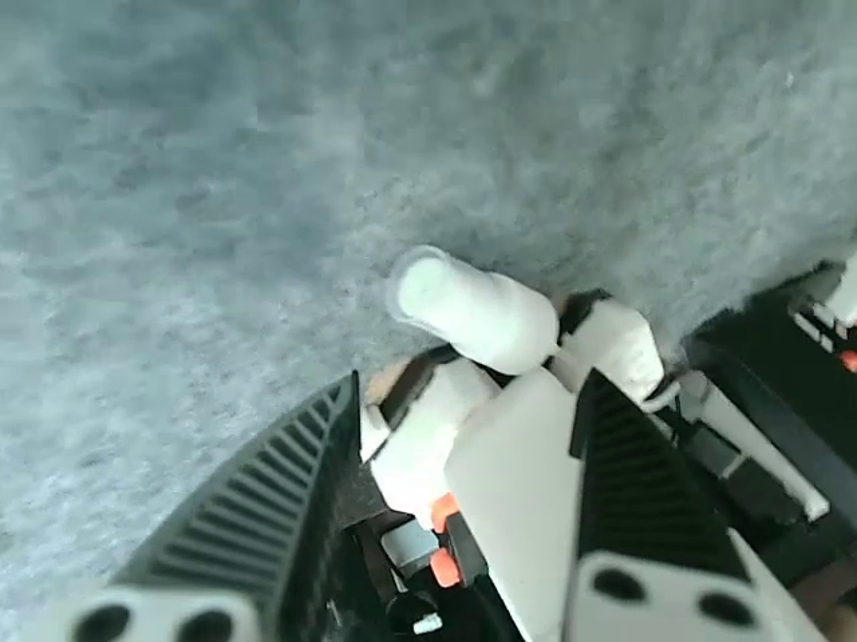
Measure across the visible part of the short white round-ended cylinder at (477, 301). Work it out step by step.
Real span ≈ 2.2 cm
Opposite edges: (457, 349), (490, 273)
Span in the image = √((490 − 457)² + (349 − 273)²) = 83 px
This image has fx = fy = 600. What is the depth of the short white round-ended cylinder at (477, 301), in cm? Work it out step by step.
Depth = focal length × real span / span in the image = 600 × 2.2 / 83 = 15.9 cm
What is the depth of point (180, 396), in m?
0.136
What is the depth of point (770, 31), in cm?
13.2
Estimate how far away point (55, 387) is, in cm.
11.9
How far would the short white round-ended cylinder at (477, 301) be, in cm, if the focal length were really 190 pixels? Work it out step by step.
Depth = focal length × real span / span in the image = 190 × 2.2 / 83 = 5.0 cm
